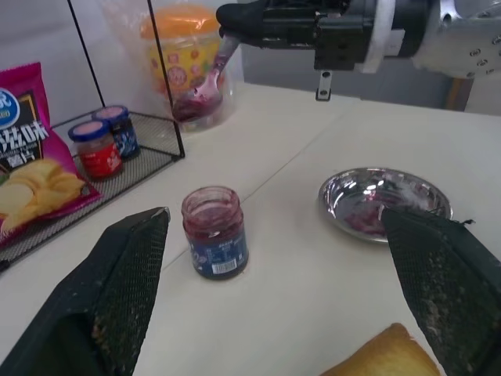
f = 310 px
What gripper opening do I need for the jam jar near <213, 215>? 5.2 cm
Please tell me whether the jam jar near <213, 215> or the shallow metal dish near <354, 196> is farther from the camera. the shallow metal dish
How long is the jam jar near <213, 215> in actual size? 8.9 cm
